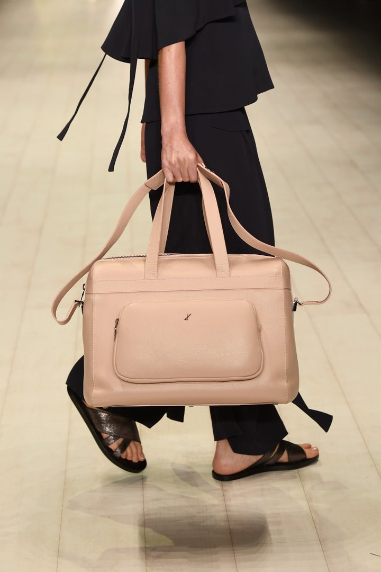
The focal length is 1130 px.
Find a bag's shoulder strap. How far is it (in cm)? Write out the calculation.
Pixel: (108, 244)
Opposite edges: (54, 316), (161, 170)
Span in the image = sqrt((161 - 54)^2 + (316 - 170)^2) = 181 px
Physical span ≈ 38.2 cm
Depth = focal length * physical span / span in the image = 1130 * 38.2 / 181 = 238.5 cm
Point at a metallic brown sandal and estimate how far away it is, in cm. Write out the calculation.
Pixel: (272, 462)
Opposite edges: (214, 478), (318, 454)
Span in the image = sqrt((318 - 214)^2 + (478 - 454)^2) = 107 px
Physical span ≈ 25.6 cm
Depth = focal length * physical span / span in the image = 1130 * 25.6 / 107 = 270.4 cm
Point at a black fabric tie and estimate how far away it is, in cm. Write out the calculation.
Pixel: (80, 103)
Opposite edges: (59, 140), (105, 54)
Span in the image = sqrt((105 - 59)^2 + (140 - 54)^2) = 98 px
Physical span ≈ 21.9 cm
Depth = focal length * physical span / span in the image = 1130 * 21.9 / 98 = 252.5 cm
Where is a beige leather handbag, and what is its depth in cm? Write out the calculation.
Pixel: (189, 315)
Opposite edges: (52, 311), (326, 300)
Span in the image = sqrt((326 - 52)^2 + (311 - 300)^2) = 274 px
Physical span ≈ 56.1 cm
Depth = focal length * physical span / span in the image = 1130 * 56.1 / 274 = 231.4 cm
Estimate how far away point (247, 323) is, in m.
2.275
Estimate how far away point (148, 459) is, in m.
2.773
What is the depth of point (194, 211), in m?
2.533
